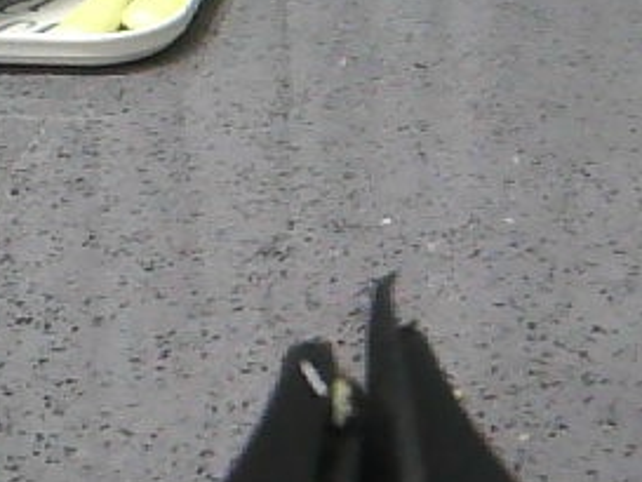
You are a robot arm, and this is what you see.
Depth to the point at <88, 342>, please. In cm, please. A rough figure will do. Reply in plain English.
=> Around 27 centimeters.
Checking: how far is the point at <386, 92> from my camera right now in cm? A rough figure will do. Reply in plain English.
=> Its depth is about 39 centimeters.
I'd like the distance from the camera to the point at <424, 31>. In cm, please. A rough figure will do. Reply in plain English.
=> The point at <424, 31> sits about 44 centimeters away.
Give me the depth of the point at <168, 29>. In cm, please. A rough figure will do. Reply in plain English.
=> It's 41 centimeters away.
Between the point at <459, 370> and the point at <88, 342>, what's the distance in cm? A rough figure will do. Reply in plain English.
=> Around 9 centimeters.
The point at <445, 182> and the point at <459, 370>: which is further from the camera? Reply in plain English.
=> That's the point at <445, 182>.
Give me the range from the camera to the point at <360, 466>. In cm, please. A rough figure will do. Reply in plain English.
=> Estimated at 9 centimeters.
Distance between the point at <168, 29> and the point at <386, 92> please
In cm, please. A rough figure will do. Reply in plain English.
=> approx 8 centimeters
